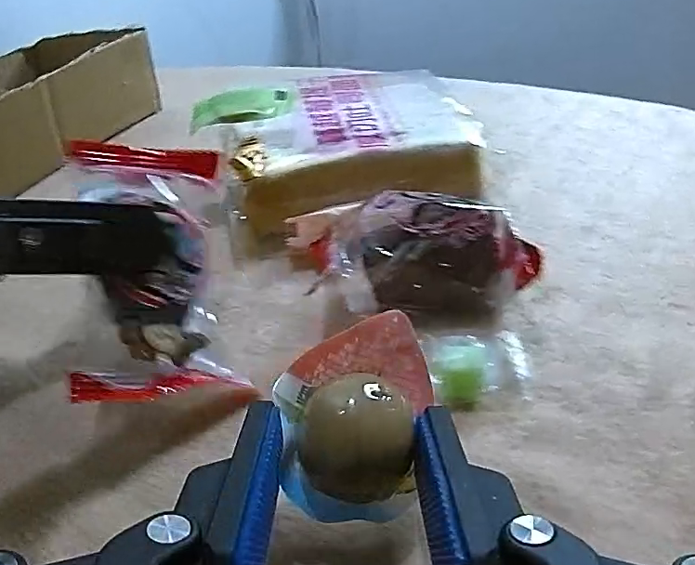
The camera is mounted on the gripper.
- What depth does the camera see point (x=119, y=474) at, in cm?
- approx. 14.3 cm
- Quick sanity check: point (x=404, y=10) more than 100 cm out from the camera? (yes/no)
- no
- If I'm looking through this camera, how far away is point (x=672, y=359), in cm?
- approx. 15.8 cm
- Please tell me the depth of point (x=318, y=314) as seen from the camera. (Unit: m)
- approx. 0.191 m
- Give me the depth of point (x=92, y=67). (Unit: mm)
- approx. 327 mm
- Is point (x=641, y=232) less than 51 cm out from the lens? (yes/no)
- yes
